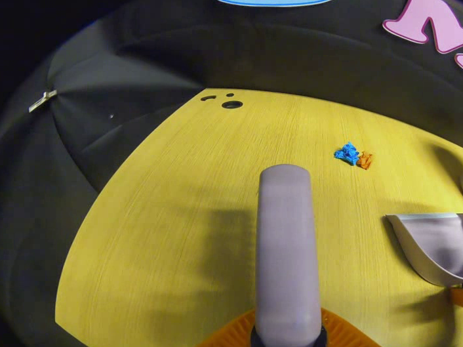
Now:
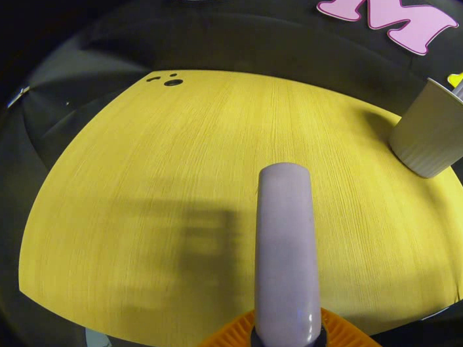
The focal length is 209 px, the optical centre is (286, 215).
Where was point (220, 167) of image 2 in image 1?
hidden
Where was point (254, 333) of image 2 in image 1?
on the gripper
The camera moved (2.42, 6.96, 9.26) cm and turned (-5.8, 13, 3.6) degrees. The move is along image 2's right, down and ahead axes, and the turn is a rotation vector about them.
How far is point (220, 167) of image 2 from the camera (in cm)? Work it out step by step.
In image 1: hidden, so can't triangulate
Depth by eye ≈ 30.6 cm
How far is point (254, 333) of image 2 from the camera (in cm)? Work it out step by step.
In image 1: it moves with the camera, so can't triangulate
Depth by eye ≈ 10.2 cm
